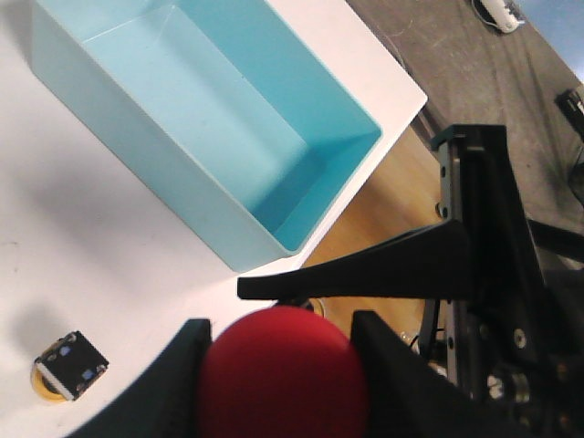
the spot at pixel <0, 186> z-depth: 15.2 inches.
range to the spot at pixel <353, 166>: 20.0 inches.
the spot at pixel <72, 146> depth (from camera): 17.1 inches.
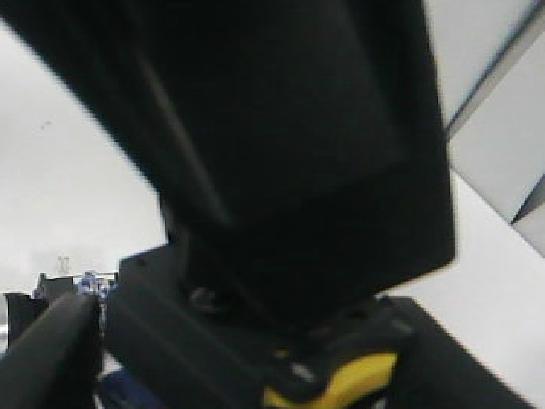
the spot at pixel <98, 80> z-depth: 2.6 inches.
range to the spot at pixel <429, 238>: 3.6 inches.
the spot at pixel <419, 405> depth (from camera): 3.7 inches.
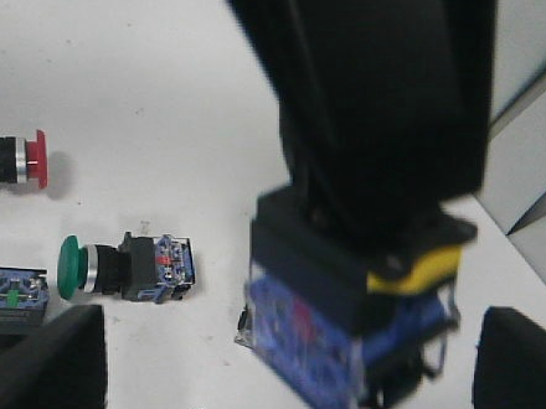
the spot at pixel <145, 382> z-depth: 14.9 inches.
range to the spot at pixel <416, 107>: 3.5 inches.
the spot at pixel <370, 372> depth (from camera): 4.8 inches.
